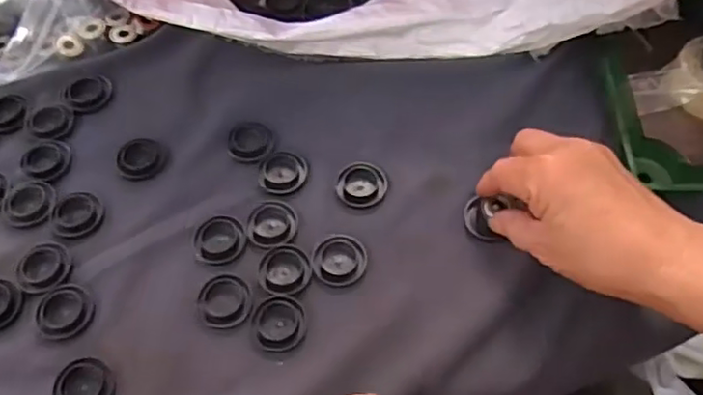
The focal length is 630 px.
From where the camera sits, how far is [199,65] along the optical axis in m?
0.48

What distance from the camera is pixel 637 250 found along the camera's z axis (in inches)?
11.98

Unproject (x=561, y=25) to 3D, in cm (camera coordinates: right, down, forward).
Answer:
(15.2, -12.4, 45.2)

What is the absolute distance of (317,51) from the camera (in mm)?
472

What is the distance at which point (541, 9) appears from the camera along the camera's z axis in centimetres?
46.0

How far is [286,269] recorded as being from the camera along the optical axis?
1.296 ft

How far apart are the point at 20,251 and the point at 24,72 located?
14.8 cm

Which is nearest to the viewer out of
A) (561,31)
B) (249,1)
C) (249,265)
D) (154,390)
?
(154,390)

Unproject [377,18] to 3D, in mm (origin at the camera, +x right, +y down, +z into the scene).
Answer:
(18, -127, 446)

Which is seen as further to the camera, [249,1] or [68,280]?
[249,1]

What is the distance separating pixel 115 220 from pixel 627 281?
311 mm

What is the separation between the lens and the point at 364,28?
17.27 inches

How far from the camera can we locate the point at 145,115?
1.515 ft

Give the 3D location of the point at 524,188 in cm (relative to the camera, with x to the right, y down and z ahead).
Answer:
(9.3, -0.5, 33.7)

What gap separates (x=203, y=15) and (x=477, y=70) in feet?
0.68

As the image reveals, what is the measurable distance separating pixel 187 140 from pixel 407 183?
0.522ft

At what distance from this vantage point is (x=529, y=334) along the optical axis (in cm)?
36.6

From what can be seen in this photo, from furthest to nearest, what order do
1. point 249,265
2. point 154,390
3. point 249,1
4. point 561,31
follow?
point 249,1 → point 561,31 → point 249,265 → point 154,390

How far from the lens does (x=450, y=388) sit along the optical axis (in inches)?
14.06

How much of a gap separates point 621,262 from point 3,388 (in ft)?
1.13

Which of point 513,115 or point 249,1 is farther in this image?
point 249,1

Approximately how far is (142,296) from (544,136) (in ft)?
0.85

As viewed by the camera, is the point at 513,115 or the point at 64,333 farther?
the point at 513,115
